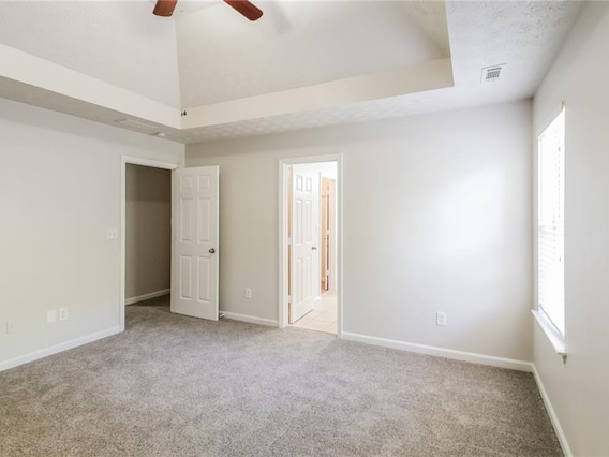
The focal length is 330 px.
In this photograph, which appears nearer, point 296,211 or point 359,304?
point 359,304

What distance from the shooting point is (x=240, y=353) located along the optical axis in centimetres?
329

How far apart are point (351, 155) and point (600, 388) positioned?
2760mm

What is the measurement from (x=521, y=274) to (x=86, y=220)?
437 centimetres

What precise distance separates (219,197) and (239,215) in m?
0.39

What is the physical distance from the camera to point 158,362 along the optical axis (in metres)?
3.10

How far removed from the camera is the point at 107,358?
3175 mm

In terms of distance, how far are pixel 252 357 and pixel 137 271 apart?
3.16 metres

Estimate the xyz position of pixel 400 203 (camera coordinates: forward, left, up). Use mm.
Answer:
(3350, -982, 257)

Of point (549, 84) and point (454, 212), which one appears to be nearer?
point (549, 84)

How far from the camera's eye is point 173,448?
76.3 inches

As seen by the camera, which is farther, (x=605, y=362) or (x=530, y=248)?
(x=530, y=248)

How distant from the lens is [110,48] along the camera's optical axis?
287 cm

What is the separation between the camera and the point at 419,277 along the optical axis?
329cm

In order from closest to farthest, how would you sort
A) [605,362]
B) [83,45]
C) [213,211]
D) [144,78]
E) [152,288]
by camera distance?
[605,362]
[83,45]
[144,78]
[213,211]
[152,288]

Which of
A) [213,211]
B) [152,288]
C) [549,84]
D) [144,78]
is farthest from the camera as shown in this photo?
[152,288]

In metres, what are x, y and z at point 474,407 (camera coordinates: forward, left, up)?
(2.34, -1.22, -1.28)

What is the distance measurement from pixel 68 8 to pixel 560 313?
4.08m

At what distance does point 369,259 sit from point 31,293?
331cm

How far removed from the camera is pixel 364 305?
141 inches

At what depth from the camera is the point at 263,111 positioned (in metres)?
3.39

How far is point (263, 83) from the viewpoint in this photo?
3263 mm

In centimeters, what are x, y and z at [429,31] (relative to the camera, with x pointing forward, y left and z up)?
(245, -93, 147)
